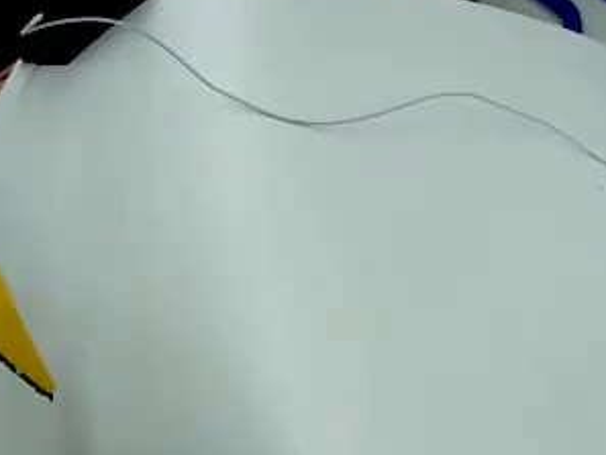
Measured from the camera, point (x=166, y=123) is 317mm away.
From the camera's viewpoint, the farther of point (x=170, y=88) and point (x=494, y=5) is point (x=494, y=5).
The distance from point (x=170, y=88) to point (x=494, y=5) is 3211mm.
